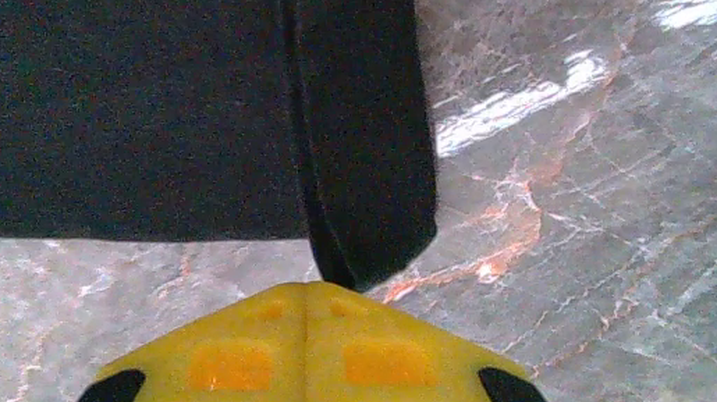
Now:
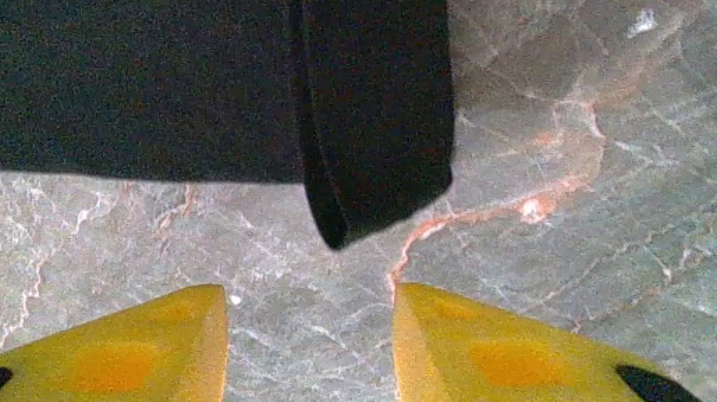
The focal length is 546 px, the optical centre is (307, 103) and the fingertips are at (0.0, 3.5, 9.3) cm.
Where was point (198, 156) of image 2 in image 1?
[201, 218]
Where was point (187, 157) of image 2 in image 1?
[190, 220]
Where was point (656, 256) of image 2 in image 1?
[594, 307]
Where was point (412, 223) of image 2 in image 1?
[386, 286]
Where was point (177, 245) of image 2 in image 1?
[174, 314]
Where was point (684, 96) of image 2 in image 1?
[598, 176]
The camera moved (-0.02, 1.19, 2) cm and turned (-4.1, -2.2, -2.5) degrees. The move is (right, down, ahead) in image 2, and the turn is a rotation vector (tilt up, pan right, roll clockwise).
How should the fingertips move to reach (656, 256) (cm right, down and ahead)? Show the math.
In image 1: (594, 307)
Lens distortion: small
Without the rotation = (594, 307) rotated by (4.1, 2.2, 2.5) degrees = (605, 280)
Parallax in x = 605 - 656 = -51 px
Pixels from centre = 605 - 307 = 298 px
Depth = (focal length * move right - pixels from centre * move ahead) / parallax = (546 * (-0.02) - 298 * 2) / (-51) = (-10.92 - 596) / (-51) = -606.92 / (-51) = 11.9 cm
Right of the camera = (x - centre x) * depth / focal length = (656 - 307) * 11.9 / 546 = 7.6 cm
Down from the camera = (y - centre y) * depth / focal length = (256 - 103) * 11.9 / 546 = 3.3 cm
From the fingertips = (right, down, depth) - fingertips = (7.6, 3.3, 11.9) - (0.0, 3.5, 9.3) = (7.6, -0.2, 2.6) cm
Between the fingers? no
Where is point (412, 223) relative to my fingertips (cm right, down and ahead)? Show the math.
In image 1: (386, 286)
Lens distortion: small
Without the rotation = (386, 286) rotated by (4.1, 2.2, 2.5) degrees = (399, 248)
Parallax in y = 248 - 223 = 25 px
Pixels from centre = 248 - 103 = 145 px
Depth = (focal length * move down - pixels from centre * move ahead) / parallax = (546 * 1.19 - 145 * 2) / 25 = (649.74 - 290) / 25 = 359.74 / 25 = 14.4 cm
Right of the camera = (x - centre x) * depth / focal length = (412 - 307) * 14.4 / 546 = 2.8 cm
Down from the camera = (y - centre y) * depth / focal length = (223 - 103) * 14.4 / 546 = 3.2 cm
From the fingertips = (right, down, depth) - fingertips = (2.8, 3.2, 14.4) - (0.0, 3.5, 9.3) = (2.8, -0.3, 5.1) cm
Between the fingers? no
